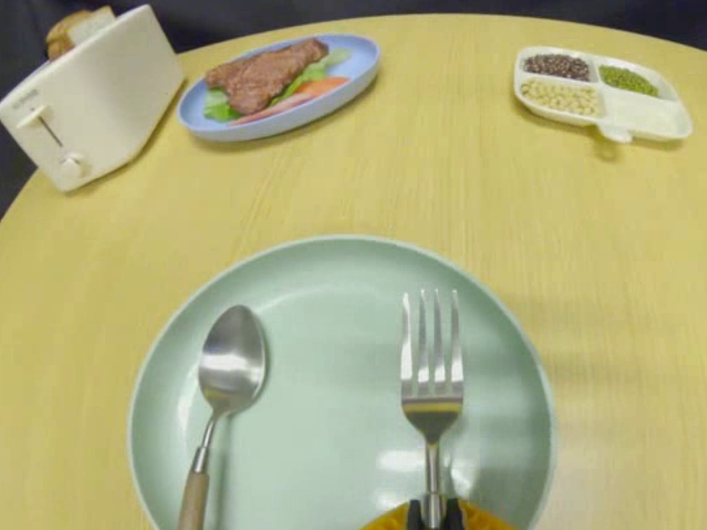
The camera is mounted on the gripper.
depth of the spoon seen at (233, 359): 8 inches
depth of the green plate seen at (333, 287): 9 inches
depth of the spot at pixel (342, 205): 11 inches
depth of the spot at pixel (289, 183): 12 inches
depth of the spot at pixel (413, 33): 18 inches
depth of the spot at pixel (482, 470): 6 inches
